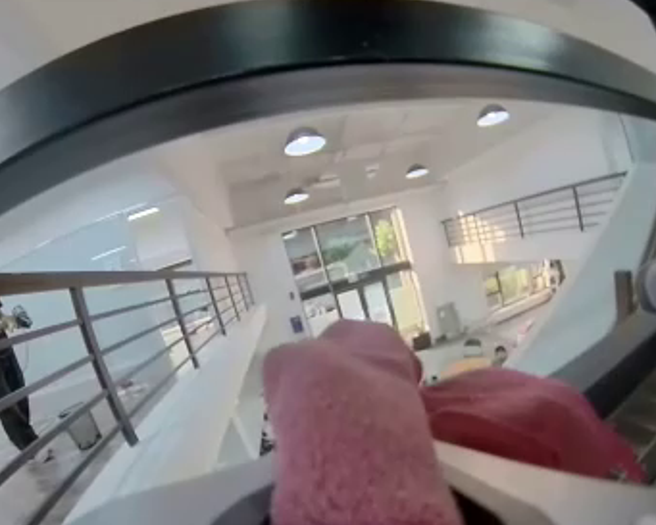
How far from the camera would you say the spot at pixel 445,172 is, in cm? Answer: 733.5cm
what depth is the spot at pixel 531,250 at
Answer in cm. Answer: 490.6cm
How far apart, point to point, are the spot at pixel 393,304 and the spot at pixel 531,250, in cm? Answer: 382.6cm
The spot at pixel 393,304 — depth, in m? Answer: 7.660m
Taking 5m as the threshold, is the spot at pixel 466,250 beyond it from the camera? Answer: yes
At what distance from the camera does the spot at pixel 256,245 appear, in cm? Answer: 720.4cm
